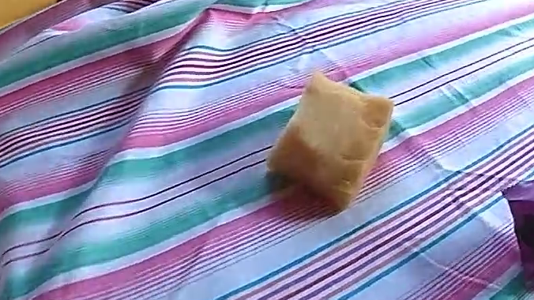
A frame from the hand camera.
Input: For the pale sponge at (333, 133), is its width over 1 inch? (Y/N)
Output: Y
